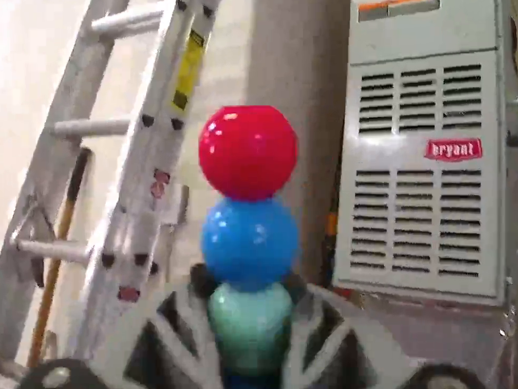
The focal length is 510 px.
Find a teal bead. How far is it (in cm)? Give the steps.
Position in the image: (250, 324)
Endpoints: (250, 292), (250, 376)
Size in pixels = 376 - 292 = 84 px
Physical size ≈ 1.6 cm
Distance = focal length * physical size / size in pixels = 510 * 1.6 / 84 = 9.7 cm
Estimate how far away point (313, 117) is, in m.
1.666
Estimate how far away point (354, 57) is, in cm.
122.5
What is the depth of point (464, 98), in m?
1.050
